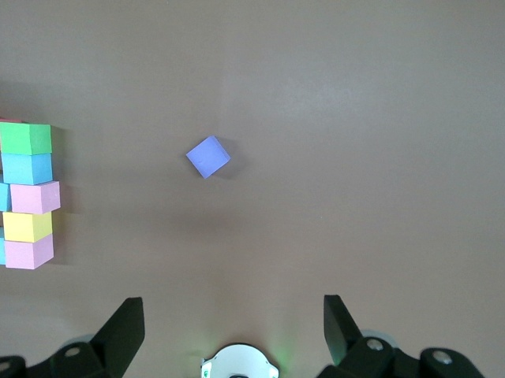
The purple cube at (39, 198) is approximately 5.9 centimetres in width.
